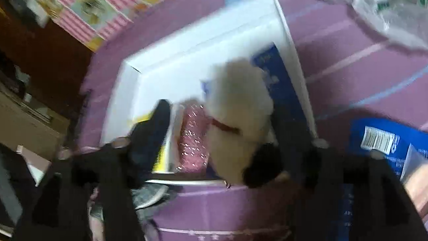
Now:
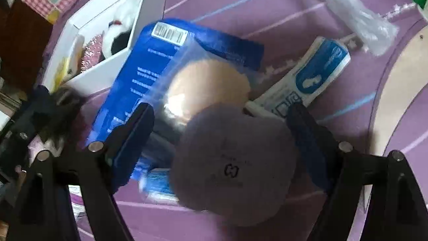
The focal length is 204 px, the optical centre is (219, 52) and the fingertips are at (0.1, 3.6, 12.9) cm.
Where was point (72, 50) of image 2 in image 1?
[170, 133]
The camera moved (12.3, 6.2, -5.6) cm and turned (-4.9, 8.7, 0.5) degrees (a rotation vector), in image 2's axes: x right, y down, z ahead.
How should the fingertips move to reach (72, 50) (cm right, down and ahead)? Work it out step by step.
Match in image 1: (170, 133)
Lens distortion: too large to triangulate
Estimated depth: about 22.5 cm
Right of the camera: about -20.1 cm
Down from the camera: about -0.4 cm
Offset = (right, down, depth) - fingertips = (-20.1, -0.4, 22.5) - (0.1, 3.6, 12.9) = (-20.2, -4.0, 9.6) cm
Between the fingers? no
